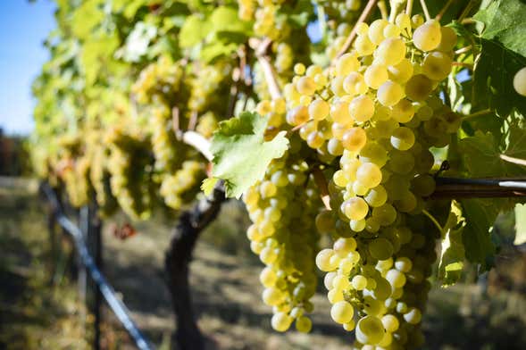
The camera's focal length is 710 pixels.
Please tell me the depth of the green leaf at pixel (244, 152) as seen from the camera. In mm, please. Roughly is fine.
479 millimetres
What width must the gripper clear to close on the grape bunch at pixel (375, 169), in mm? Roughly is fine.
95 millimetres
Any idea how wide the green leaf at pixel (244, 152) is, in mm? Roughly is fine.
57 millimetres
